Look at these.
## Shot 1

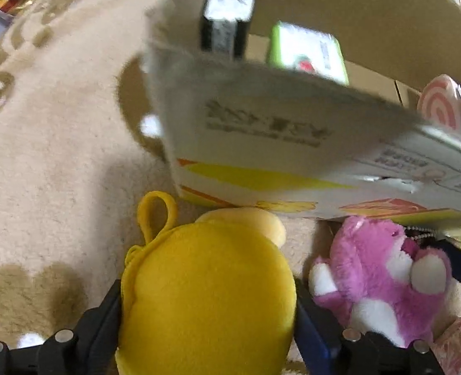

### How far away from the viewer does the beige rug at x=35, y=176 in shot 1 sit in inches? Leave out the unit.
5.2

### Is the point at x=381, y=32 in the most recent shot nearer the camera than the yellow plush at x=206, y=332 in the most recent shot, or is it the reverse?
yellow plush at x=206, y=332 in the most recent shot

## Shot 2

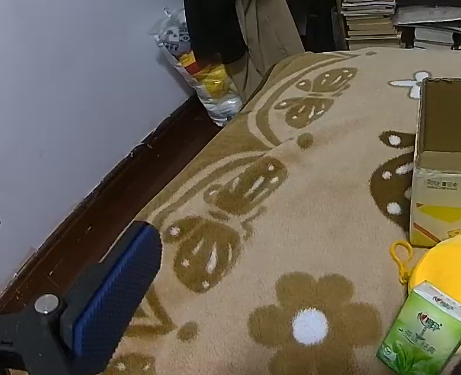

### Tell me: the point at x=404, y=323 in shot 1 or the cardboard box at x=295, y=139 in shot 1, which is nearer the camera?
cardboard box at x=295, y=139 in shot 1

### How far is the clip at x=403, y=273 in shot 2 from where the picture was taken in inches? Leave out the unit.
12.3

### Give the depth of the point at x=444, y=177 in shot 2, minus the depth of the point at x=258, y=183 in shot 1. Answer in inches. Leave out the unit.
6.3

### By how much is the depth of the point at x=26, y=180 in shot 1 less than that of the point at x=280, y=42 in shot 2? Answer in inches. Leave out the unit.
43.1

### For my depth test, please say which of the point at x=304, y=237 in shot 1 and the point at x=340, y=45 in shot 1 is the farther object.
point at x=340, y=45 in shot 1

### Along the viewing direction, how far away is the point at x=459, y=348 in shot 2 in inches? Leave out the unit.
9.4

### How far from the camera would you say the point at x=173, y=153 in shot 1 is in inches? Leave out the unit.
2.7

